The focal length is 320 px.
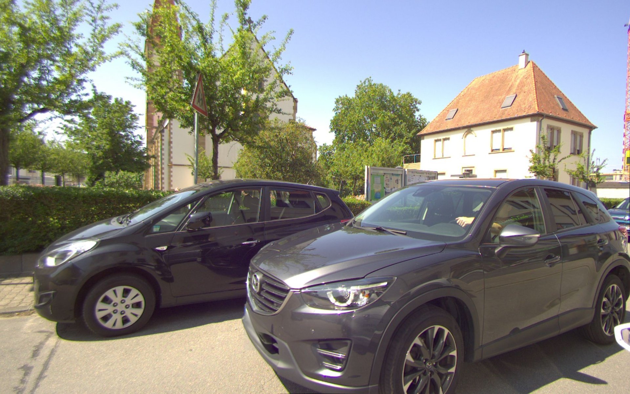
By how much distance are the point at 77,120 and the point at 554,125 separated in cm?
4893

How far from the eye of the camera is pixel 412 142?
57600 mm

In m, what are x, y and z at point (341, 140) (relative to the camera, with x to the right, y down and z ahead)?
(4.13, -9.76, 55.37)

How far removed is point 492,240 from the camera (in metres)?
2.59

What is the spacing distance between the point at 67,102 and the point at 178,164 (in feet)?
100

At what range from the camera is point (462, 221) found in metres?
4.04

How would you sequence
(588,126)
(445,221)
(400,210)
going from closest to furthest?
1. (400,210)
2. (445,221)
3. (588,126)

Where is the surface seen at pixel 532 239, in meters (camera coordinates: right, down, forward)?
(1.70, 0.31, 2.56)

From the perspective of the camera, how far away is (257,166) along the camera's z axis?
16.9 meters

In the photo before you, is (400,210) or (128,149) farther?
(128,149)

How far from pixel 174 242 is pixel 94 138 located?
37.4 meters

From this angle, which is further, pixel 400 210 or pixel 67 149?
pixel 67 149

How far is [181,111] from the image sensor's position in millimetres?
7508

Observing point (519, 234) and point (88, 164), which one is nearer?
point (519, 234)

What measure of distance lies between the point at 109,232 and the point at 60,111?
12.7 feet

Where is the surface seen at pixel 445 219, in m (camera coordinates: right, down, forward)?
(1.69, 0.25, 4.27)

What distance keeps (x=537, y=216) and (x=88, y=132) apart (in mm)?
42097

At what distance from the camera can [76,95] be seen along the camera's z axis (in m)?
6.12

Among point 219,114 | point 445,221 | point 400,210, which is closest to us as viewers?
point 400,210

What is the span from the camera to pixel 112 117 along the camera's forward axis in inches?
1435

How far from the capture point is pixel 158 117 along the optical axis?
7.61 m

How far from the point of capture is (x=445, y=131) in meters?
33.3

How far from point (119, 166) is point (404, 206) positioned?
40.1 meters
